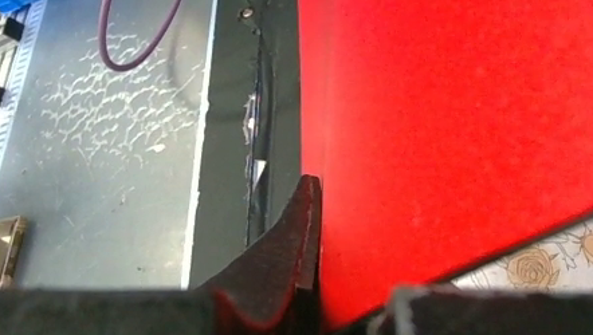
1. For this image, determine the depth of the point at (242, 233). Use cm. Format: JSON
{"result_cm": 46.9}
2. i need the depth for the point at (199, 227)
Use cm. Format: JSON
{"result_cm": 49.8}
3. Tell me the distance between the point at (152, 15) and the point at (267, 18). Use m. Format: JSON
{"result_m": 0.183}
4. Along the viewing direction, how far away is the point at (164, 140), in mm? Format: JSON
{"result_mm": 565}
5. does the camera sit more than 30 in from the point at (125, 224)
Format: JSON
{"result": false}
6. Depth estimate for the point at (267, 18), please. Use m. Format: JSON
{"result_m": 0.538}
